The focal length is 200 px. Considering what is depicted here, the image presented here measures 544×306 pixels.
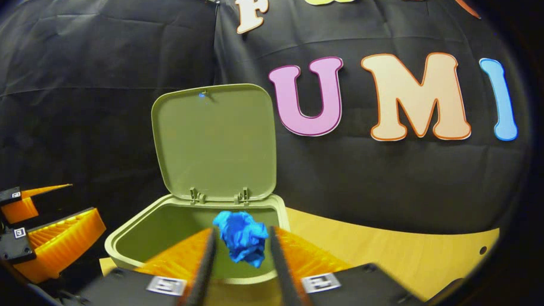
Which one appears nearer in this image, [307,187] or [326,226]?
[326,226]

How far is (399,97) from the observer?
1.586ft

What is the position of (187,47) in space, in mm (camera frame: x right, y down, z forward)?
(-429, -671, 860)

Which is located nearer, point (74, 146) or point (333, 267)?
point (333, 267)

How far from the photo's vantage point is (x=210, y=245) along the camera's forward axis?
0.110 m

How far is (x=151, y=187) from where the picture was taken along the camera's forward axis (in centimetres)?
90.7

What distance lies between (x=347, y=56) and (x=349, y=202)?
22.78 inches

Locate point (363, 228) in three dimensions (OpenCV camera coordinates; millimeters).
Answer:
(340, 296, 602)

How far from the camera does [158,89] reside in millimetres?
817

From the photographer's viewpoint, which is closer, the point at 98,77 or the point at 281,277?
the point at 281,277

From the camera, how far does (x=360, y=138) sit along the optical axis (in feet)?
1.971

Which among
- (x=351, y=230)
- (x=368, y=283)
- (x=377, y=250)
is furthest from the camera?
(x=351, y=230)

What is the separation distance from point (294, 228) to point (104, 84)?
1108mm

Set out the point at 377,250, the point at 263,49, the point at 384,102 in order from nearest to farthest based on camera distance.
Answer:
the point at 377,250 < the point at 384,102 < the point at 263,49

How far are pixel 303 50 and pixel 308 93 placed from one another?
19.6 cm

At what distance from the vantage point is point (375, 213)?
23.78 inches

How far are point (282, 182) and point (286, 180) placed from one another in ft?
0.088

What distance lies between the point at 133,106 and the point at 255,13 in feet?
2.583

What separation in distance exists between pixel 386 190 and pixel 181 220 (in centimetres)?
60.8

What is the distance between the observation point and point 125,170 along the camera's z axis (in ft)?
2.584

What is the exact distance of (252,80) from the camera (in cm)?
82.6

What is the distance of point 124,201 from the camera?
798 mm

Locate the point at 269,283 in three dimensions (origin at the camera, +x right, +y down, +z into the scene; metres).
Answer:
(0.003, 0.110, 0.117)
